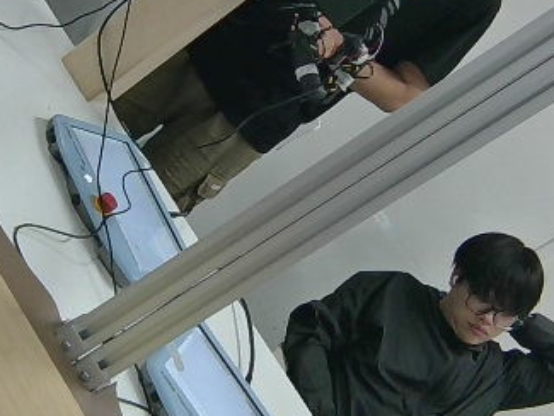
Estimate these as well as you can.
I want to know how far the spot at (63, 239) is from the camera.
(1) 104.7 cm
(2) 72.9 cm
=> (1)
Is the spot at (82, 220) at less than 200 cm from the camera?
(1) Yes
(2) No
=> (1)
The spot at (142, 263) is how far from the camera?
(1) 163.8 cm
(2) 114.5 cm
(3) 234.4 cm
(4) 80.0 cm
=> (2)
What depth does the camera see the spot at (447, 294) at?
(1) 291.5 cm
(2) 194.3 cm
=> (2)
